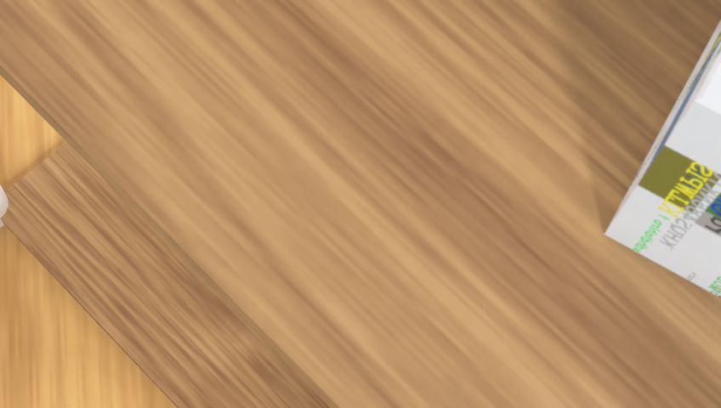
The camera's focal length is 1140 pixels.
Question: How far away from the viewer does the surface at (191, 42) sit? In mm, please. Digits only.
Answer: 265

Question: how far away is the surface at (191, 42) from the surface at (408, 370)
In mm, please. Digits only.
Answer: 92

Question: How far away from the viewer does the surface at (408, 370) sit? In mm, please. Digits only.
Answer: 237

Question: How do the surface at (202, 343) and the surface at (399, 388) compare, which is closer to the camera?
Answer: surface at (399, 388)

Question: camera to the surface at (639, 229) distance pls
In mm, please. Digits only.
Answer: 240

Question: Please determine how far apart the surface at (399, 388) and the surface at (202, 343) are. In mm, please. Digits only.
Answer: 292

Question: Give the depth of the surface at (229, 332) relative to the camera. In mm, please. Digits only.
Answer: 518

